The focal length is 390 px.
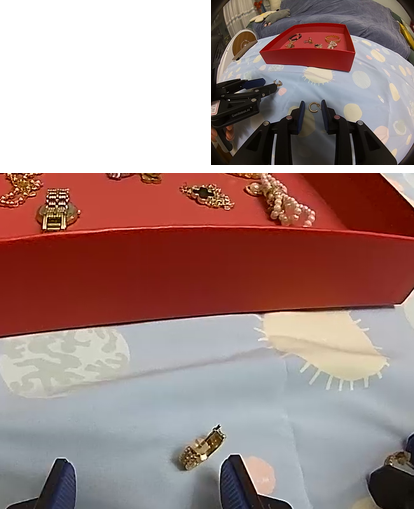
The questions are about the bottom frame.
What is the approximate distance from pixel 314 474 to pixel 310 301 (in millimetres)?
83

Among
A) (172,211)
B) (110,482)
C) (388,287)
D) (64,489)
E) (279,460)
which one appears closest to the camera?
(64,489)

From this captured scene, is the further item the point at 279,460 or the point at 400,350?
the point at 400,350

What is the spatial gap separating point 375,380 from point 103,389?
124mm

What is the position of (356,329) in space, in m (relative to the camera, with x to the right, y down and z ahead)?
(0.079, -0.007, 0.197)

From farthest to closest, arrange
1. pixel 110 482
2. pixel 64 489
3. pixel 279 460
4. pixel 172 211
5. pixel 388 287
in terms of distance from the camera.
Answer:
pixel 172 211
pixel 388 287
pixel 279 460
pixel 110 482
pixel 64 489

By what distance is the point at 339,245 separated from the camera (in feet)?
0.519

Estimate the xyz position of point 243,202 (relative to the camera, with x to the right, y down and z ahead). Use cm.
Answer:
(2.5, -8.9, 24.3)

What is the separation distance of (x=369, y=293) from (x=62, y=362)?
15.4 centimetres

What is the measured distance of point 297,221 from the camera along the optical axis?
0.224m

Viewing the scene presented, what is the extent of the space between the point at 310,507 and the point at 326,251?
10.2cm

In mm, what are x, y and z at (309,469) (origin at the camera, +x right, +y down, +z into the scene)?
(40, 48, 142)

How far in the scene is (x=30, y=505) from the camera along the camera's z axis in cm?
8.5

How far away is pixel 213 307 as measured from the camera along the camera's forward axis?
0.559ft

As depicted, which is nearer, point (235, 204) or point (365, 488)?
point (365, 488)

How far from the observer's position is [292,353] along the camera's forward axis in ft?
0.555

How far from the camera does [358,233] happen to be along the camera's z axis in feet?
0.509

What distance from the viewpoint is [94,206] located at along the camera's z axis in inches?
8.27

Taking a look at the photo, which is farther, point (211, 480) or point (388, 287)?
point (388, 287)

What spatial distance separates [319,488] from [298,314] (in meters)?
0.086

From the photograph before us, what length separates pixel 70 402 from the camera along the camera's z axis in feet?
0.439

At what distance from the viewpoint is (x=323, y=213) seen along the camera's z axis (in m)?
0.258

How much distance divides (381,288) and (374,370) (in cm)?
4.5
